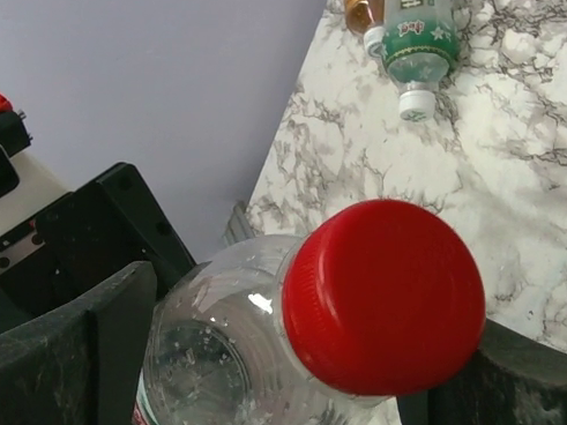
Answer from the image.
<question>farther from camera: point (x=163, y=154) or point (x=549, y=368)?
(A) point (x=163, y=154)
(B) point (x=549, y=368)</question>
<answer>A</answer>
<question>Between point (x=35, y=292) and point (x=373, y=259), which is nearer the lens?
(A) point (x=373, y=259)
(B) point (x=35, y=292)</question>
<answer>A</answer>
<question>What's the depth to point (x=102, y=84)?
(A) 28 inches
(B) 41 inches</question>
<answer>A</answer>
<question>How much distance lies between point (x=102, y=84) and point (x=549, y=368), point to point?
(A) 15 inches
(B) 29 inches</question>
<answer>B</answer>
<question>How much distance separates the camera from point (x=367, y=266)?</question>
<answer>3 inches</answer>
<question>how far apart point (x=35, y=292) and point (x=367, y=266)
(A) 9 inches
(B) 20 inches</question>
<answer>A</answer>
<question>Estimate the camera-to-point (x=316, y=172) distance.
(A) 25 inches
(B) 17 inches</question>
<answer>A</answer>
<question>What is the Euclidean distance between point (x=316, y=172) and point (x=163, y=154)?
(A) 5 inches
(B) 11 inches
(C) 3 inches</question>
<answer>B</answer>
